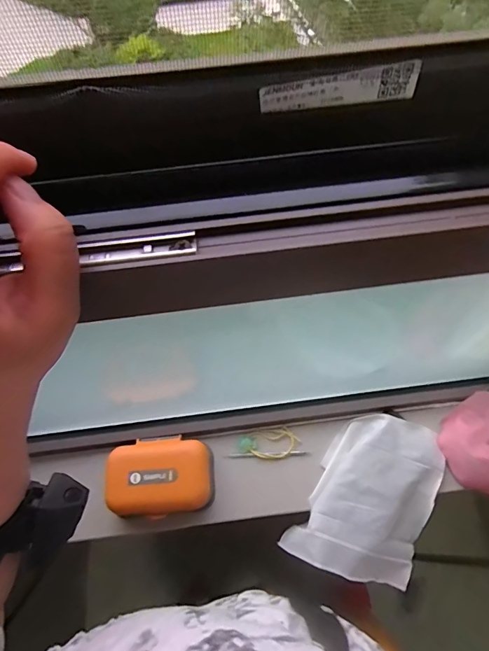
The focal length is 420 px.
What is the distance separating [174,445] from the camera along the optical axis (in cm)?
50.1

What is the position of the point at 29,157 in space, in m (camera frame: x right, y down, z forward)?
(-0.090, -0.070, 0.174)

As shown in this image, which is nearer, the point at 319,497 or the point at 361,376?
the point at 319,497

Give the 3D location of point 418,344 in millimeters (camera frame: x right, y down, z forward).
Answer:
(233, 26, 558)

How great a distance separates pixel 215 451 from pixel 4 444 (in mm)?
337

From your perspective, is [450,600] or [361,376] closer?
[361,376]

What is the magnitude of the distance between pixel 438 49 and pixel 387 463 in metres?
0.446

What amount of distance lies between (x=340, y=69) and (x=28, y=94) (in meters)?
0.137

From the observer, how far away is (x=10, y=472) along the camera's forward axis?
0.791 ft

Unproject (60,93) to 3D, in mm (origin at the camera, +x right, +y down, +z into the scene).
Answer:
(-79, -99, 178)

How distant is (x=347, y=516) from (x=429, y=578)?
1035mm

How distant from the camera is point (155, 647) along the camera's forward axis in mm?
235

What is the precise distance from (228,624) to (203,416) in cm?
29.0

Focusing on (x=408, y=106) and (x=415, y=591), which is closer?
(x=408, y=106)

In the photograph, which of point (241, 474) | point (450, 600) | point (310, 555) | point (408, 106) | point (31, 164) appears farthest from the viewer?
point (450, 600)

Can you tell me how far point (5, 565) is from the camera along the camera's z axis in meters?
0.299

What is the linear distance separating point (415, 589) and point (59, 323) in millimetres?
1469

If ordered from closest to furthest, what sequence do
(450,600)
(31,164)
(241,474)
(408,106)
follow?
(31,164) → (408,106) → (241,474) → (450,600)

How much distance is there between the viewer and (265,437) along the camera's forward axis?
0.540 meters

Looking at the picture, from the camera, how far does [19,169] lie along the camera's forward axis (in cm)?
16.9

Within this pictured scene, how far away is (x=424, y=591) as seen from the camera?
1.251m

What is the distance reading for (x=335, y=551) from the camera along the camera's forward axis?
47.3cm

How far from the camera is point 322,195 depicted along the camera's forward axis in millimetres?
224
